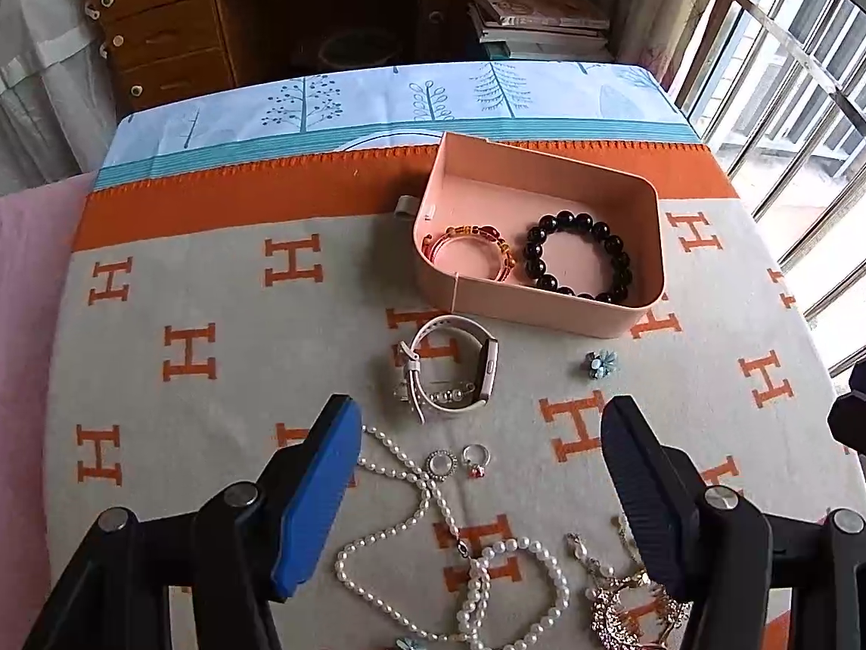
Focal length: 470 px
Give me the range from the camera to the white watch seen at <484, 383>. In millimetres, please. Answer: Approximately 278 millimetres.
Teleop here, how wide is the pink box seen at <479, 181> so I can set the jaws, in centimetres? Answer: Just about 18.4 centimetres.
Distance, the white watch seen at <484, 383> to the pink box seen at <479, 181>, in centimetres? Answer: I'd say 18.6 centimetres.
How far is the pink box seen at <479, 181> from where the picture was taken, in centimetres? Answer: Roughly 39.1 centimetres from the viewpoint.
